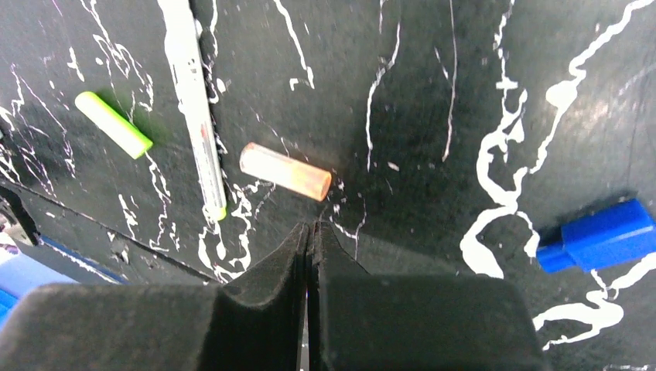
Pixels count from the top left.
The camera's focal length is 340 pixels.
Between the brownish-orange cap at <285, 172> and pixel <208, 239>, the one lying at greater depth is pixel <208, 239>.
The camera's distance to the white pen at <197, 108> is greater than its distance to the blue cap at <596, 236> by 4 centimetres.
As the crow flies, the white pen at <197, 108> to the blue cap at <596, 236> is 15 centimetres.
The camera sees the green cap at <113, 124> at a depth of 17 centimetres.
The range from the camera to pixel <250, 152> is 15 centimetres.
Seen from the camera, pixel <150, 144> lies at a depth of 18 centimetres.
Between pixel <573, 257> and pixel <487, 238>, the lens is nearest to pixel <573, 257>.
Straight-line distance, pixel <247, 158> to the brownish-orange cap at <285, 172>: 2 centimetres.
